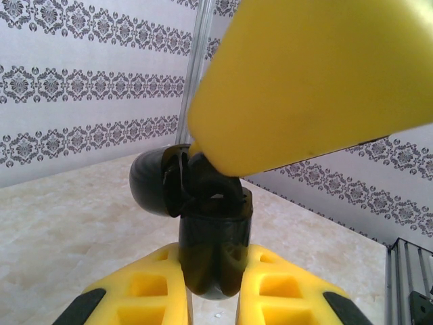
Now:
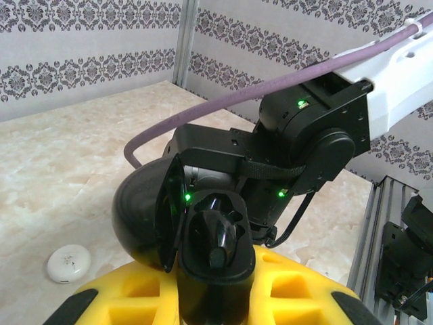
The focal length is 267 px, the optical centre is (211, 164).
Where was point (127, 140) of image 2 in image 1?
[131, 205]
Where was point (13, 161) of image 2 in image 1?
[10, 229]
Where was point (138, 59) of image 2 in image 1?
[143, 125]
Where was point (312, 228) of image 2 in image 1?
hidden
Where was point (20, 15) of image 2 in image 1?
[37, 87]
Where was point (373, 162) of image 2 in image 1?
[382, 224]
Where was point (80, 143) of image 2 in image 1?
[82, 209]
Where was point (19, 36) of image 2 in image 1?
[33, 106]
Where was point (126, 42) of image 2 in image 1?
[133, 110]
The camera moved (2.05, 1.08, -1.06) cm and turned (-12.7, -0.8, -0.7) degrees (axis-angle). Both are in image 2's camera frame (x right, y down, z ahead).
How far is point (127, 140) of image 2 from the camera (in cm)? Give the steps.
Match in image 1: (131, 205)
Lens distortion: small
Without the rotation = (131, 205) rotated by (12.7, 0.8, 0.7) degrees = (136, 144)
Disparity in x = 136 − 127 = 9 px, too small to triangulate
Depth ≈ 59.3 cm
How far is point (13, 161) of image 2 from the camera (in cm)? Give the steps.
Match in image 1: (10, 229)
Lens distortion: small
Without the rotation = (10, 229) rotated by (12.7, 0.8, 0.7) degrees = (21, 166)
Disparity in x = 21 − 13 = 8 px, too small to triangulate
Depth ≈ 46.8 cm
